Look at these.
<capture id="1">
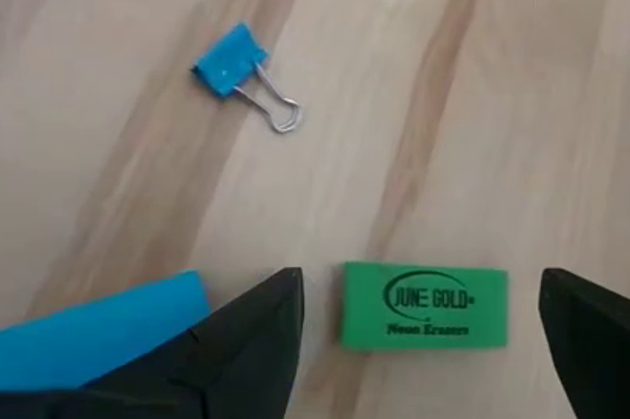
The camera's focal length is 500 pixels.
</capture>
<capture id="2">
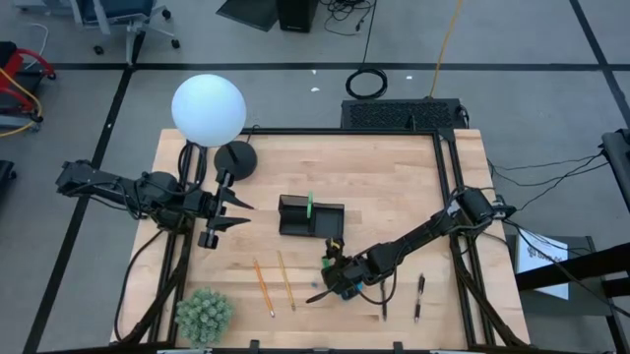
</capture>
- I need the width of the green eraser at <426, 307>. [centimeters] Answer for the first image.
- 1.9 centimeters
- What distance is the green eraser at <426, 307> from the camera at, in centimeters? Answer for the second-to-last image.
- 11.6 centimeters
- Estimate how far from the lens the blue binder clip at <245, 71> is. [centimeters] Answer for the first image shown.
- 11.3 centimeters
